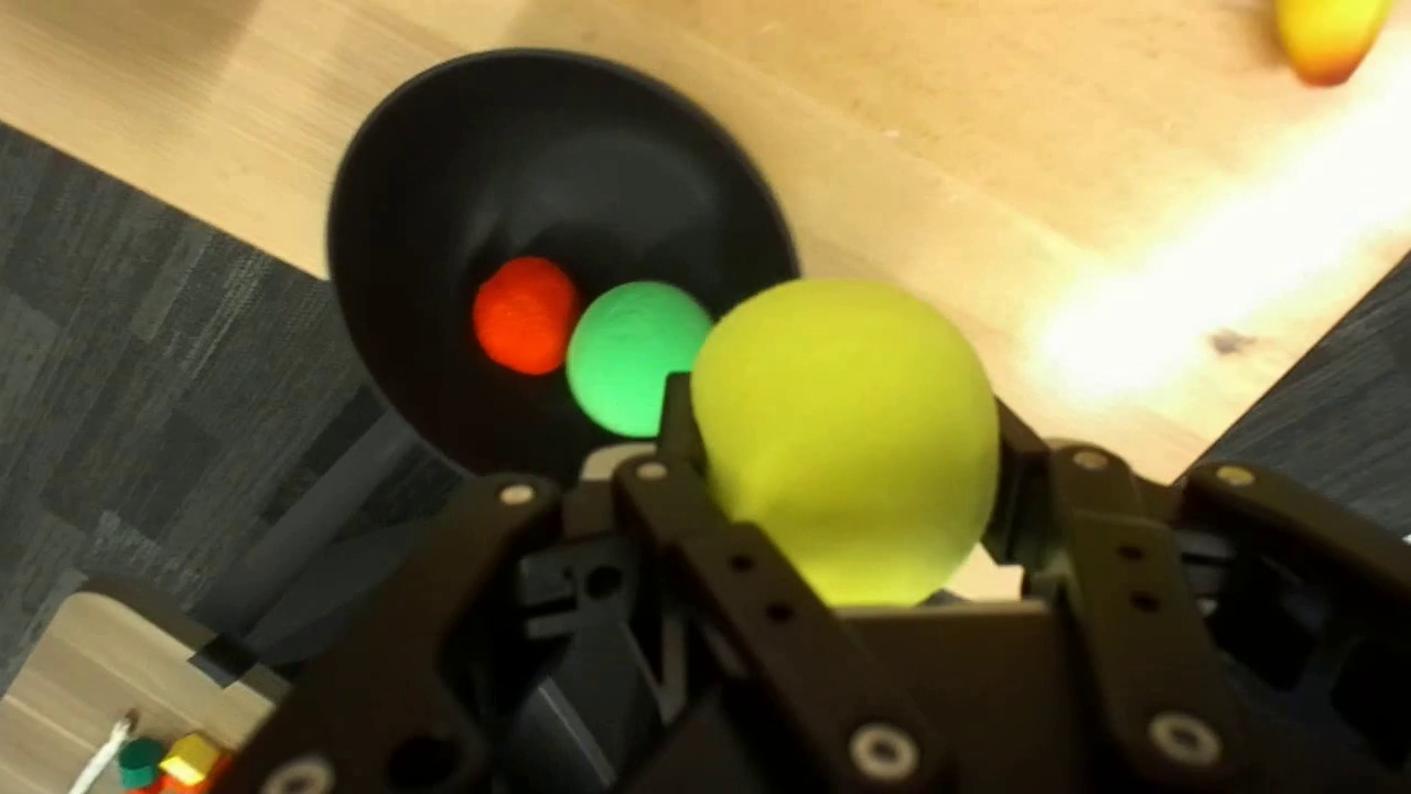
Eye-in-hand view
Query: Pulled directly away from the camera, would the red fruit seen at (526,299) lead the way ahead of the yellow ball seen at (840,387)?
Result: yes
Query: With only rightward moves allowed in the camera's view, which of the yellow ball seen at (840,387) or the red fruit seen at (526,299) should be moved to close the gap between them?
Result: the red fruit
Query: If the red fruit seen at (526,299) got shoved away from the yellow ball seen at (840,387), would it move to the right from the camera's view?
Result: no
